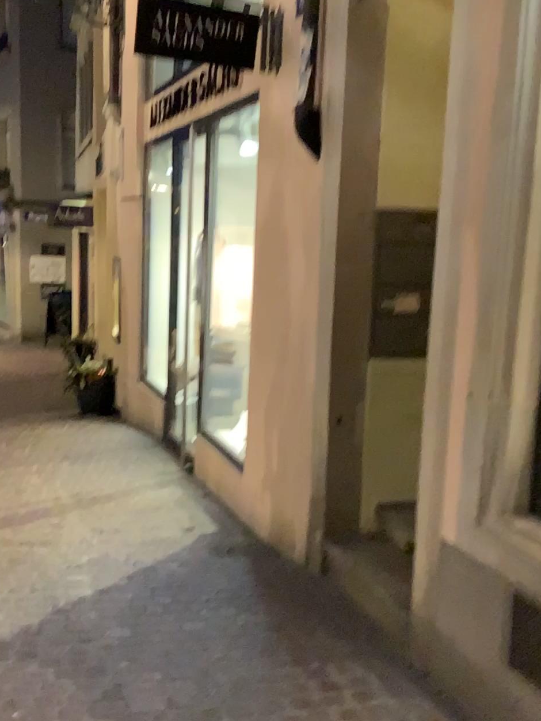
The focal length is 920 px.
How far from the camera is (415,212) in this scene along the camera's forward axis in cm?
403

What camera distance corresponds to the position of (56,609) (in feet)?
12.0

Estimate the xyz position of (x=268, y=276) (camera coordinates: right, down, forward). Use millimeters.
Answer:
(-12, -435, 4809)

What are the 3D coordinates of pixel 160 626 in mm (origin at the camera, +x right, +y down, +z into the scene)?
(-424, 1028, 3476)

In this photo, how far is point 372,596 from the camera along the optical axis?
12.1 ft

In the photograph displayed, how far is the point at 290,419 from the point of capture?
179 inches

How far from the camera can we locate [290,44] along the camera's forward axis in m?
4.41

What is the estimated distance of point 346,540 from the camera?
4329 mm

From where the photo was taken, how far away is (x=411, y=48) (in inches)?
156

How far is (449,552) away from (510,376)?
2.29 ft

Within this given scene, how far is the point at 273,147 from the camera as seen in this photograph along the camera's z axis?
4.69 meters

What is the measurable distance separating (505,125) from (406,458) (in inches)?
72.9

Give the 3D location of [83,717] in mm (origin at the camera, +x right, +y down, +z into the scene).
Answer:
(-575, 1094, 2737)

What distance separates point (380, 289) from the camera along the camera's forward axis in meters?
4.17
